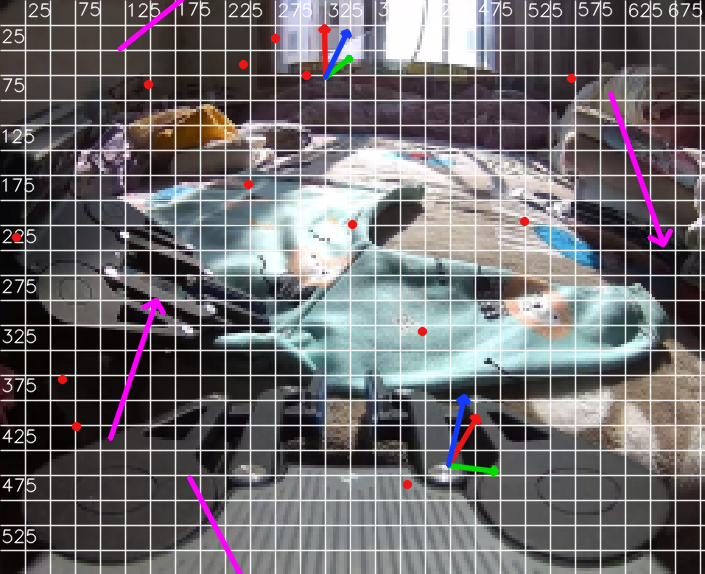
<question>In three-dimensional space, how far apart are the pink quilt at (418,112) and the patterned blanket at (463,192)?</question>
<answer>About 1141 millimetres apart.</answer>
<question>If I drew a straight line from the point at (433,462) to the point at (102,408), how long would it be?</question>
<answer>About 193 millimetres, straight-line.</answer>
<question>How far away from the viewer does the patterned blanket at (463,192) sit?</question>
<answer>I'd estimate 518 millimetres.</answer>
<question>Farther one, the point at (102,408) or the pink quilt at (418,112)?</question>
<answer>That's the pink quilt at (418,112).</answer>
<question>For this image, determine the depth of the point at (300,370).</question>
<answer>Somewhere near 178 millimetres.</answer>
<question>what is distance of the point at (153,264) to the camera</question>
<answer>Roughly 185 millimetres.</answer>
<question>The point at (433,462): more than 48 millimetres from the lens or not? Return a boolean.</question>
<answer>true</answer>
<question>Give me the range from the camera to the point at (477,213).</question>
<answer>Roughly 421 millimetres.</answer>
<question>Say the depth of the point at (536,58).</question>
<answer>Close to 1285 millimetres.</answer>
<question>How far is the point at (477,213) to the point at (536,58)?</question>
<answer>Just about 1668 millimetres.</answer>
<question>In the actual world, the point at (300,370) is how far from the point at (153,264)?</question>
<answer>Straight line: 116 millimetres.</answer>
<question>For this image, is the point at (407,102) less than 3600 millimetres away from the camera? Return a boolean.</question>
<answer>true</answer>
